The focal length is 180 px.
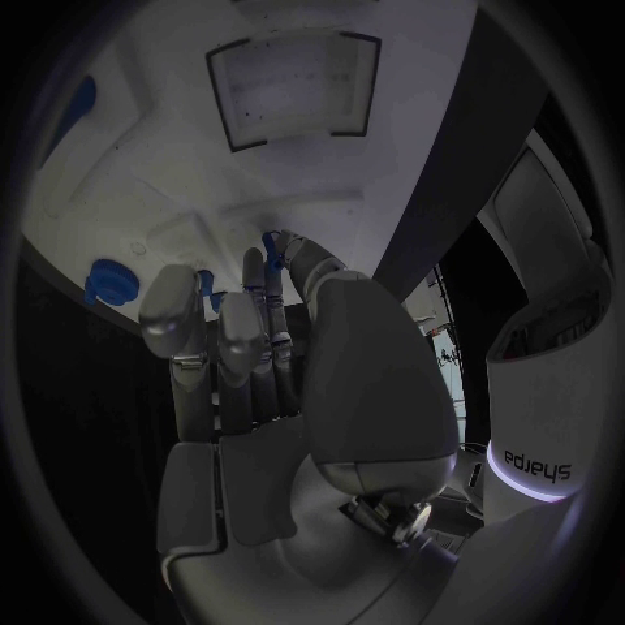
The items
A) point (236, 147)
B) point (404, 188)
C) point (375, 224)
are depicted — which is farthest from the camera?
point (375, 224)

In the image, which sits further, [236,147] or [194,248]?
[194,248]

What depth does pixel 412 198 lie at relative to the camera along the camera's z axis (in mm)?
127

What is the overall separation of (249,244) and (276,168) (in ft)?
0.191

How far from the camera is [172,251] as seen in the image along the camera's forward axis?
121 millimetres

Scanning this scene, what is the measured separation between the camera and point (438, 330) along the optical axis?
234.3 centimetres

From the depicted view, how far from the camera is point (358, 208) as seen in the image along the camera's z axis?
0.126m

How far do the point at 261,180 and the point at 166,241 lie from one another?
3.46 inches

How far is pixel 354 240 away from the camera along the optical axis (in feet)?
0.524

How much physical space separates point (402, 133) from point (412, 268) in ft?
0.621

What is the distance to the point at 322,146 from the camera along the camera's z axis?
3.44 inches

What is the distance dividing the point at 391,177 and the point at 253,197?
0.101 metres

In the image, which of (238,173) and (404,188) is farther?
(404,188)

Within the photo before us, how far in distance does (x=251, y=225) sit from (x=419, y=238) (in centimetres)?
18.4

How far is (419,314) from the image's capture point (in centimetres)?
142.6

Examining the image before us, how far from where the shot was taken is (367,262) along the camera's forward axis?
0.202 metres

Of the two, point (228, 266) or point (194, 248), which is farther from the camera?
point (228, 266)

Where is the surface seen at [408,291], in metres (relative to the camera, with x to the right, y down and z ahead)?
(0.195, -0.032, 0.309)

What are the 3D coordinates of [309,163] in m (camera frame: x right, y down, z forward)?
(0.001, -0.075, 0.096)

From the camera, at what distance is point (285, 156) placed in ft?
0.296

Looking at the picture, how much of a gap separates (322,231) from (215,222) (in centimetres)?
8.6

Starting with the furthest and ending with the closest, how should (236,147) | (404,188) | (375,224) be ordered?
(375,224), (404,188), (236,147)

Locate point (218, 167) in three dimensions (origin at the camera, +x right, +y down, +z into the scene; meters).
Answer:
(-0.055, -0.070, 0.085)
